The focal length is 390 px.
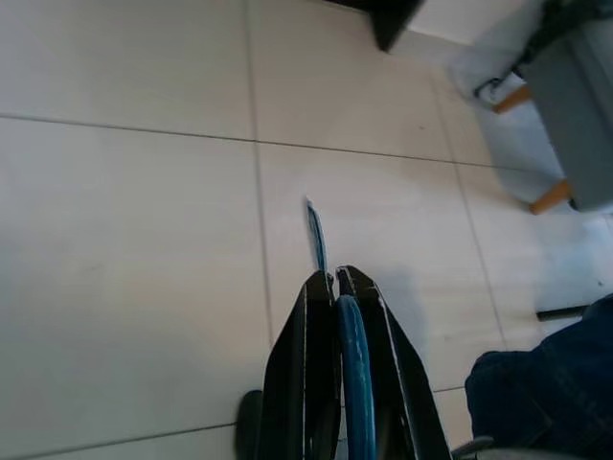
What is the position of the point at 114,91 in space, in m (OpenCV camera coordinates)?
(-0.403, -0.284, 0.805)

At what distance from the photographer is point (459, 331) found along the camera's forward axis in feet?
2.889

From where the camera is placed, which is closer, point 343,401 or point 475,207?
point 343,401

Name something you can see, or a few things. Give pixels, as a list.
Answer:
- blue hanger (353, 370)

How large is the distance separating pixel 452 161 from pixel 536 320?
46.0 cm

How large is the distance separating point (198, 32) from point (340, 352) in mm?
973

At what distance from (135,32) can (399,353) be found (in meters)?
0.978

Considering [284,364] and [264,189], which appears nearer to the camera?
[284,364]

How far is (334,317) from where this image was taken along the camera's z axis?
8.2 cm

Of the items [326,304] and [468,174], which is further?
[468,174]

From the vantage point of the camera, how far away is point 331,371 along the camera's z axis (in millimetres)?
75

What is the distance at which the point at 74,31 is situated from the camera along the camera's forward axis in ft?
2.689

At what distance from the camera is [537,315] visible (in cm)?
98.4

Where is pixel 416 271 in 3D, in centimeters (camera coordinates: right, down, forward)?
(24.4, 9.8, 88.7)

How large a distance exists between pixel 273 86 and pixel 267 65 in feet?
0.191

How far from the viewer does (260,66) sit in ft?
3.010

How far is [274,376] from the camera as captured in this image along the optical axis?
0.074m

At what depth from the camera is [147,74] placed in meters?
0.827
